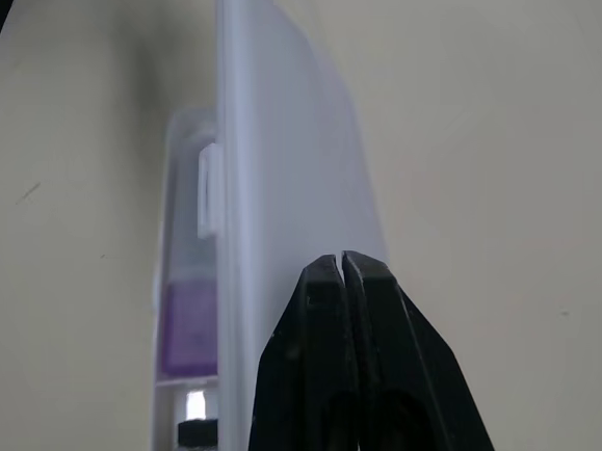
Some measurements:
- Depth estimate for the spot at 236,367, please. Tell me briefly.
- Around 8.4 cm.
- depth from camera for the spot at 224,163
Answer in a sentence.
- The spot at 224,163 sits about 10.8 cm away.
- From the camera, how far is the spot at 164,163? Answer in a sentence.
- It's roughly 20.7 cm from the lens.
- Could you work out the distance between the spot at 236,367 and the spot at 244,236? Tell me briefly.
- Estimated: 2.9 cm.
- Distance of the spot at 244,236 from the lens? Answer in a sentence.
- It's 9.7 cm away.
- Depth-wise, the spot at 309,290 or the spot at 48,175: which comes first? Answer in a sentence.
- The spot at 309,290 is nearer.
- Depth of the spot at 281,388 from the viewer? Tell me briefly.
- About 6.1 cm from the camera.
